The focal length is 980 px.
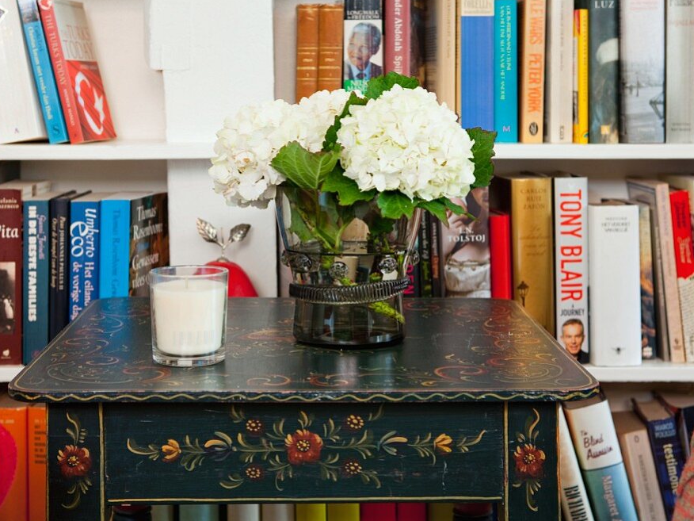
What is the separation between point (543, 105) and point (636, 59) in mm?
150

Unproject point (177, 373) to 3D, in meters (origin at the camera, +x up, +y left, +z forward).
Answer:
(-0.11, 0.17, 0.97)

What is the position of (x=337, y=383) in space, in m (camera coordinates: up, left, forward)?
(-0.12, 0.01, 0.94)

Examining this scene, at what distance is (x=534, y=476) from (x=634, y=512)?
2.07 feet

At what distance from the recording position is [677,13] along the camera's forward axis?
4.82 feet

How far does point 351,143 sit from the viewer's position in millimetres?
966

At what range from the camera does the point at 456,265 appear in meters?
1.51

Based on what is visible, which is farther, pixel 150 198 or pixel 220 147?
pixel 150 198

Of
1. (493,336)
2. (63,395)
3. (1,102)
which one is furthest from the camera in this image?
(1,102)

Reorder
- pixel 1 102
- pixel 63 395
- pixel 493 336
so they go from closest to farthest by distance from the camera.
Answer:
pixel 63 395 → pixel 493 336 → pixel 1 102

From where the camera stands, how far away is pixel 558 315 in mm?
1514

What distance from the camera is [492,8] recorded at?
1471 millimetres

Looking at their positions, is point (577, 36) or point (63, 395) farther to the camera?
point (577, 36)

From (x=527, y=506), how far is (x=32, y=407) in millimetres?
803

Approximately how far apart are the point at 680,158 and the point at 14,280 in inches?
40.2

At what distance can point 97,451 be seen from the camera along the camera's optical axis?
3.04 ft

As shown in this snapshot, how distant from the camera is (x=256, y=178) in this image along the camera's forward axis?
102 centimetres

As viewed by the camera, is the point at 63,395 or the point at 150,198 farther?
the point at 150,198

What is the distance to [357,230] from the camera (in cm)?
104

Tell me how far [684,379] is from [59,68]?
1056 mm

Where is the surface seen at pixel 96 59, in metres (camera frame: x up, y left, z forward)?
(0.33, 0.42, 1.62)

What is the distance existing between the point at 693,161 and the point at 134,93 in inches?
37.9

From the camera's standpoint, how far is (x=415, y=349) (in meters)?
1.07
